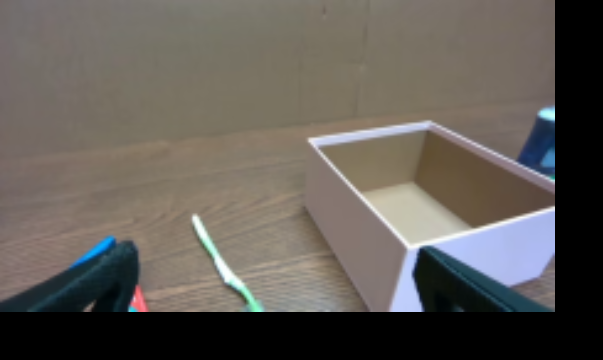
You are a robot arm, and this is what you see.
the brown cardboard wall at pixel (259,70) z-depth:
57.0 cm
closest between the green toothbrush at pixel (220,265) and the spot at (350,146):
the green toothbrush at pixel (220,265)
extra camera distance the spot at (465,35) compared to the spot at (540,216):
43.2 cm
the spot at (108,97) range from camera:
52.2 cm
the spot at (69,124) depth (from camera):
52.6 cm
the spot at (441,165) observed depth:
38.2 cm
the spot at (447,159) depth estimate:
37.2 cm
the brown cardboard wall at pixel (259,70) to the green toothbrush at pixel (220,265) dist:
40.0 cm
